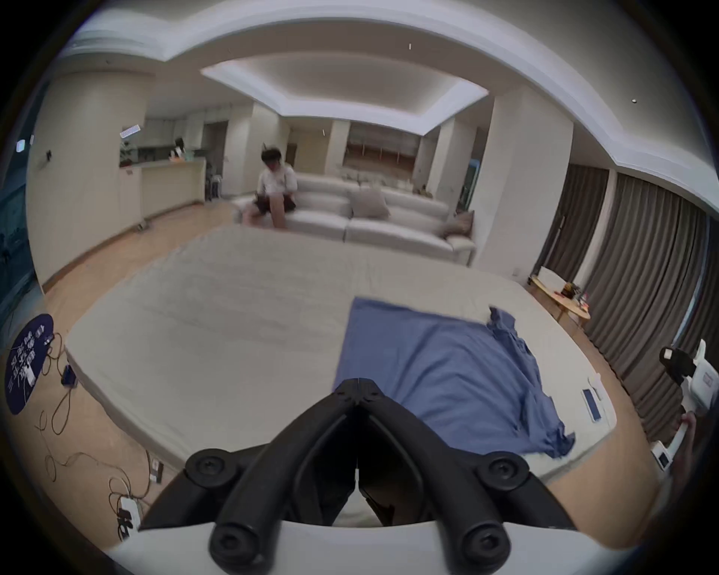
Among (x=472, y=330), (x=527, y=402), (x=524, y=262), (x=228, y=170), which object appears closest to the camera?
(x=527, y=402)

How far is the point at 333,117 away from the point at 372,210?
4.212 metres

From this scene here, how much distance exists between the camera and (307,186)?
240.8cm

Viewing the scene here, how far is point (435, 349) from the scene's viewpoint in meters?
0.538

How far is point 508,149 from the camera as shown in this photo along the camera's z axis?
1.443 m

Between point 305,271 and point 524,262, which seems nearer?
point 305,271

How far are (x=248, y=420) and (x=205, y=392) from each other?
0.107 m

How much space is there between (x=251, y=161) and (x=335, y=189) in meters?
3.414

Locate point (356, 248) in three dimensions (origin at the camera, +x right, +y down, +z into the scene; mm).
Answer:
(-18, -213, 1119)

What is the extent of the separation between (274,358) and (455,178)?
13.587ft

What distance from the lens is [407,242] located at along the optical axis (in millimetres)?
2046

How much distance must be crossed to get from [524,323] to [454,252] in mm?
1415

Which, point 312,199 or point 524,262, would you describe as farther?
point 312,199

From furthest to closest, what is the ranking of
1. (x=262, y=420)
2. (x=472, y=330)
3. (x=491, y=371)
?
1. (x=472, y=330)
2. (x=491, y=371)
3. (x=262, y=420)

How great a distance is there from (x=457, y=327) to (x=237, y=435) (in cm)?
65.7

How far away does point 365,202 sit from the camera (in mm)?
2297

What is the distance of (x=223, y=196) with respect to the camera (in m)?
4.169

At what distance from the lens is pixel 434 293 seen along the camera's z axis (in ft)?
2.713

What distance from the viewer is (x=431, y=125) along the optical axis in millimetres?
3785

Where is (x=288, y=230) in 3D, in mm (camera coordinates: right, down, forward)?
(-737, -602, 2061)

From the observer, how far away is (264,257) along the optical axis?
32.32 inches

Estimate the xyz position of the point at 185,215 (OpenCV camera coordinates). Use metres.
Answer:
(-3.070, -1.284, 2.768)

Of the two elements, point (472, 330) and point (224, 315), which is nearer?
point (224, 315)
